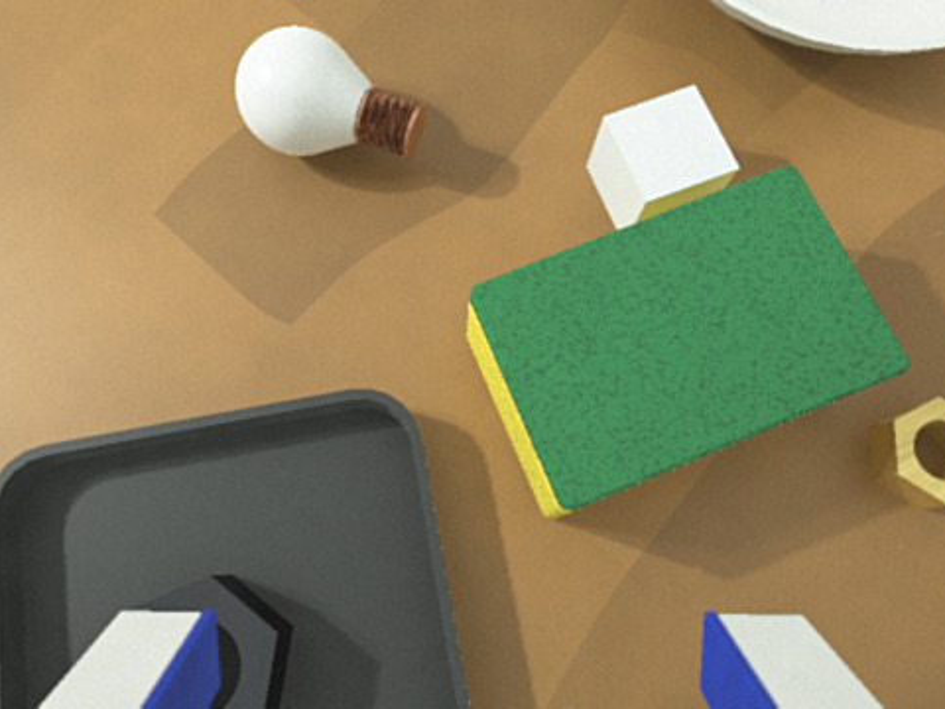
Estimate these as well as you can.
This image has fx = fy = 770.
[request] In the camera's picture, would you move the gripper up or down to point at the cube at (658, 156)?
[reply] Head up to aim at the cube at (658, 156).
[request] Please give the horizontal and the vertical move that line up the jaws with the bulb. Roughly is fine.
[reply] Approximately 4 cm left and 10 cm up.
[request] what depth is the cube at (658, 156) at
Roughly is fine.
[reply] Around 21 cm.
